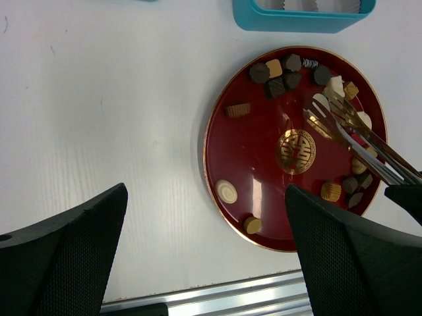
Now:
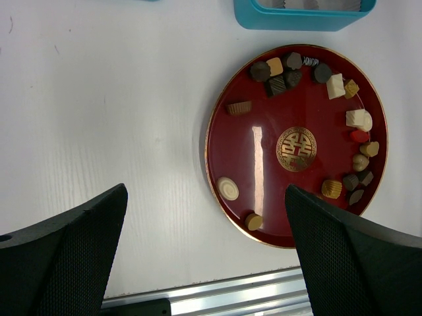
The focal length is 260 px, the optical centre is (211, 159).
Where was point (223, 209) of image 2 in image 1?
[222, 212]
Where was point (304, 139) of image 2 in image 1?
[304, 142]
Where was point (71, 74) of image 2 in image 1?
[67, 75]
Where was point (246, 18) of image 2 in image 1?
[245, 20]
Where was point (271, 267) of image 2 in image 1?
[269, 271]
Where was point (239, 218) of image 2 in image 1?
[238, 221]
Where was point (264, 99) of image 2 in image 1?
[263, 101]
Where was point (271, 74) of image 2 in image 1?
[270, 75]
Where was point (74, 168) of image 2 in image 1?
[70, 170]
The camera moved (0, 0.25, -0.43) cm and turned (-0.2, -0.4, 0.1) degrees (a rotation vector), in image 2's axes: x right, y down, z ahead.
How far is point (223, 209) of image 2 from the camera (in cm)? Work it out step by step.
In image 1: (222, 212)
Lens distortion: small
Corrected for the turn = (222, 212) rotated by (0.2, 0.4, -0.1) degrees = (224, 211)
Disparity in y = 211 - 209 = 2 px, too small to triangulate
Estimated depth ~ 36.2 cm
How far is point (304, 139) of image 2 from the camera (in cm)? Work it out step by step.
In image 1: (304, 142)
Lens distortion: small
Corrected for the turn = (304, 142) rotated by (0.2, 0.4, -0.1) degrees = (306, 141)
Disparity in x = 306 - 304 = 2 px, too small to triangulate
Estimated depth ~ 40.0 cm
